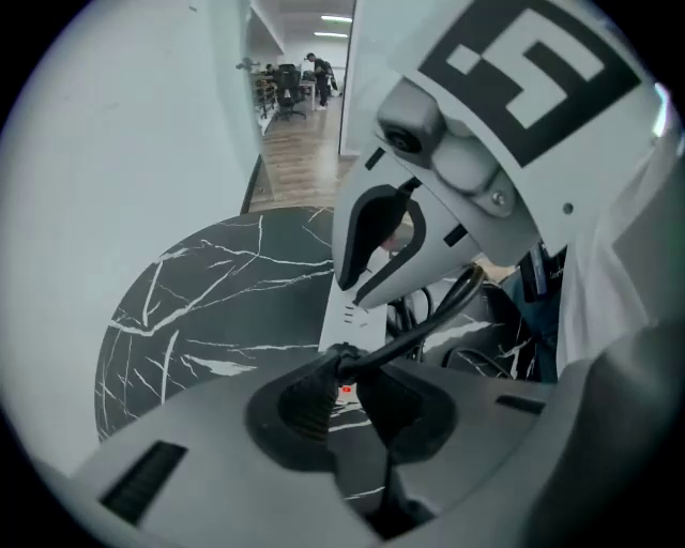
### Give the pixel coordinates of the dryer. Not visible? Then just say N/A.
N/A

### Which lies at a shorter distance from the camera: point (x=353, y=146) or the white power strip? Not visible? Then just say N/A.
white power strip

